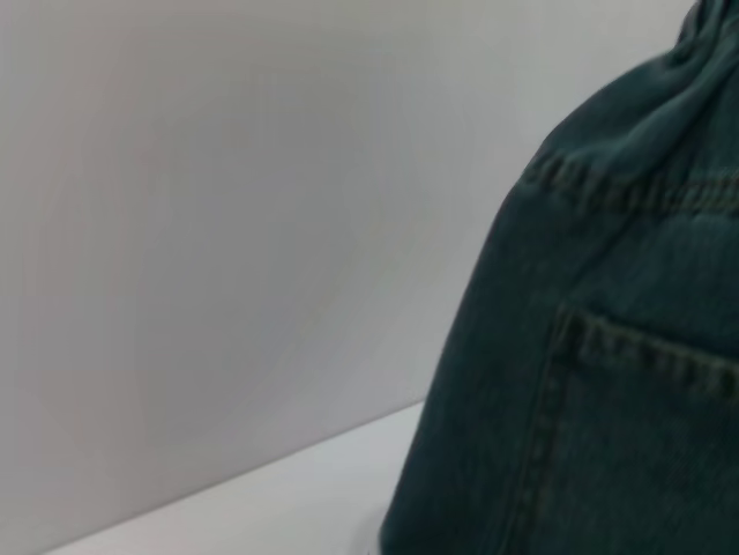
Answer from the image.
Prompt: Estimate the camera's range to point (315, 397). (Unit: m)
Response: 0.397 m

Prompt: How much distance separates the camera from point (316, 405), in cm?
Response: 40.0 cm

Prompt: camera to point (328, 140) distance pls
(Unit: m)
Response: 0.346 m

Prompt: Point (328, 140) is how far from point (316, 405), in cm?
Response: 15.0 cm

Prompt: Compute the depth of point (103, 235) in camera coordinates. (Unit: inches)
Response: 11.4 in

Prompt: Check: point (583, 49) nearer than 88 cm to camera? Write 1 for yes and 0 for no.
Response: 1

